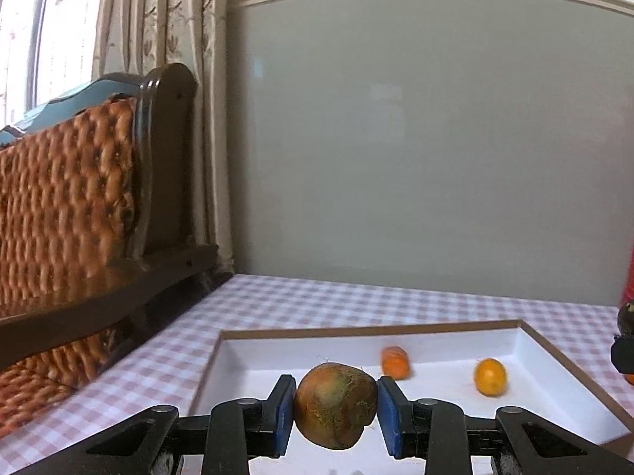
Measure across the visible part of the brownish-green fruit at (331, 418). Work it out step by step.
Real size ≈ 3.3 cm
Opposite edges: (324, 448), (345, 364)
Size in pixels = √((345 − 324)² + (448 − 364)²) = 87 px
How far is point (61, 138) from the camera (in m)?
0.565
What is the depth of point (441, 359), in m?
0.400
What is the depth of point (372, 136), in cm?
60.6
